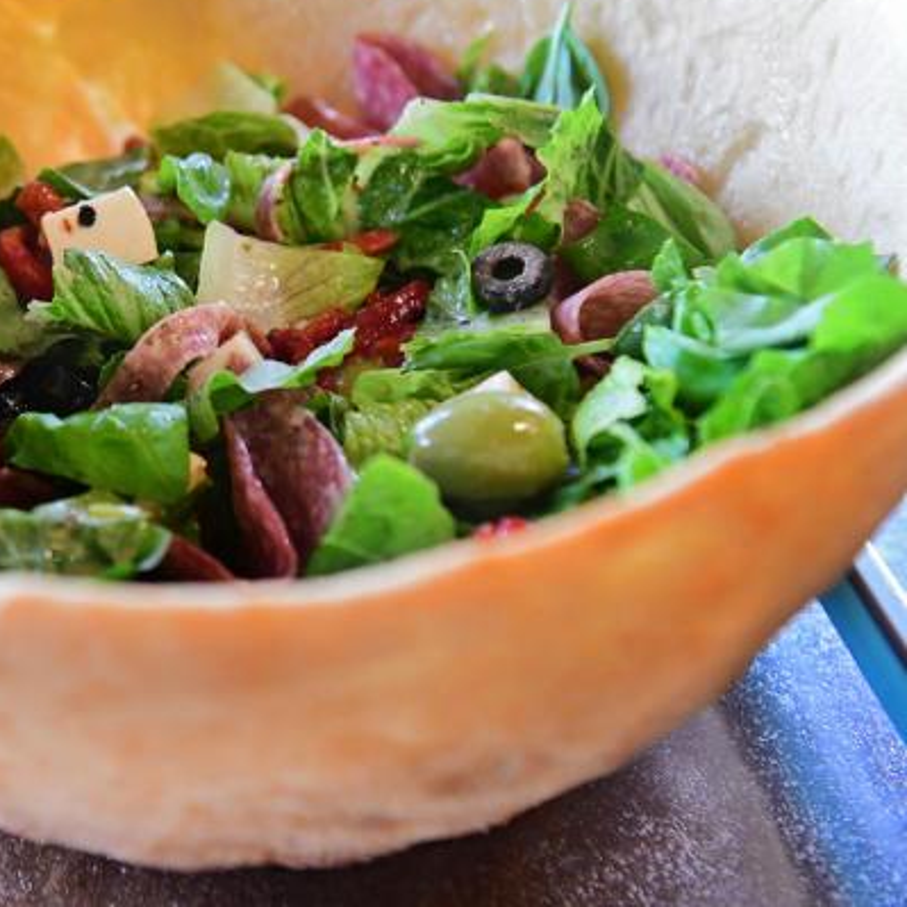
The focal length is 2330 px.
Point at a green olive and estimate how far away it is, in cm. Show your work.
Location: (492, 446)
Endpoints: (412, 446), (564, 448)
Apparent size = sqrt((564 - 412)^2 + (448 - 446)^2) = 152 px
Physical size: about 2.3 cm
Distance from the camera = focal length * physical size / apparent size = 2330 * 2.3 / 152 = 35.3 cm
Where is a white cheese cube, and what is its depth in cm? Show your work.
Location: (103, 228)
Endpoints: (42, 226), (151, 228)
Apparent size = sqrt((151 - 42)^2 + (228 - 226)^2) = 109 px
Physical size: about 2.0 cm
Distance from the camera = focal length * physical size / apparent size = 2330 * 2.0 / 109 = 42.8 cm
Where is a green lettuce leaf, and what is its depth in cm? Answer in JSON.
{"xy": [42, 537], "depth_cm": 34.7}
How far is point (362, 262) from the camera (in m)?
0.435
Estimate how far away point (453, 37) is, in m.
0.518
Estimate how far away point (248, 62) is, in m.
0.532
